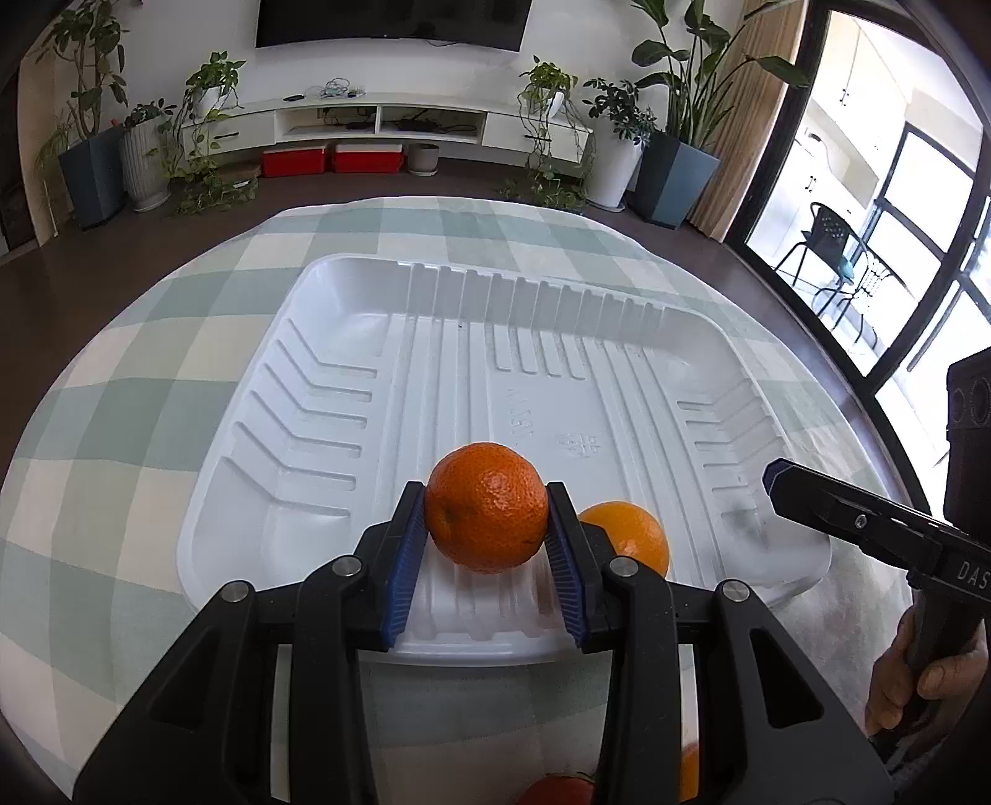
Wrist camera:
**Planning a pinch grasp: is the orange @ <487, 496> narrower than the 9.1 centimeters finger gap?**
Yes

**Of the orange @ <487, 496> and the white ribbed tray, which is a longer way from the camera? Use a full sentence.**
Of the orange @ <487, 496> and the white ribbed tray, the one with the larger depth is the white ribbed tray.

